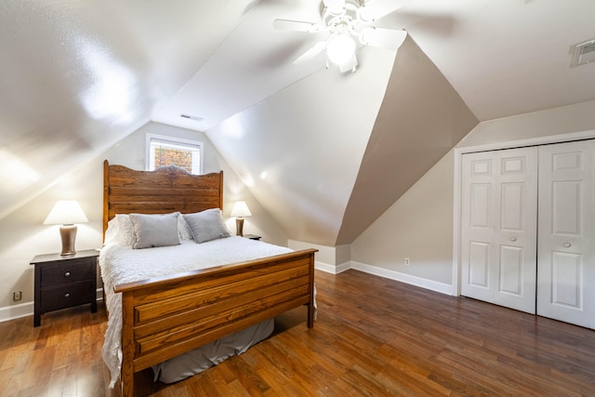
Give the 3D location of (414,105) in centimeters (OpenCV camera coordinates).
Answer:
(109, -87, 223)

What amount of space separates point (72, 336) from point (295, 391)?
2.12 meters

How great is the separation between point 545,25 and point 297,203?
3047mm

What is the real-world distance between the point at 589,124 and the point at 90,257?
208 inches

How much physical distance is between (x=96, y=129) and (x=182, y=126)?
1942 millimetres

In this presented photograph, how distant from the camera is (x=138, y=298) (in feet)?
4.74

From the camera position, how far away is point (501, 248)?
2924 millimetres

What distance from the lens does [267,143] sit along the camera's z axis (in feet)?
10.4

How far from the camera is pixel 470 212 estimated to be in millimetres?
3143

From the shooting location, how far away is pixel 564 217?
2.55 meters

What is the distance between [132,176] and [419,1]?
3555mm

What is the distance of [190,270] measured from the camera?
6.24 ft

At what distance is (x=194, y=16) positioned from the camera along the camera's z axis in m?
1.06

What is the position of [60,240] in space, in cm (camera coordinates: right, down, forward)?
(-265, 47, 269)

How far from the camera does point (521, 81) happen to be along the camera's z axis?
2.14 metres

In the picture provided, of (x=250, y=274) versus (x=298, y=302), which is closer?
(x=250, y=274)

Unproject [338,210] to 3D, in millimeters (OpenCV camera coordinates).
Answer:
(580, 169, 3363)

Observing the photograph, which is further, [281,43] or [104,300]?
[104,300]

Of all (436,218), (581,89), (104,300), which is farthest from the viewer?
(436,218)

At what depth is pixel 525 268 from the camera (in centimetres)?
276

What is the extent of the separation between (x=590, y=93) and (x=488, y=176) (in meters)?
1.10

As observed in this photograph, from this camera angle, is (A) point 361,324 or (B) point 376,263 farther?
(B) point 376,263

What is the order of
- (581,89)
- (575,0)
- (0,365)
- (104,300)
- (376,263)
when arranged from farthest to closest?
(376,263)
(104,300)
(581,89)
(0,365)
(575,0)
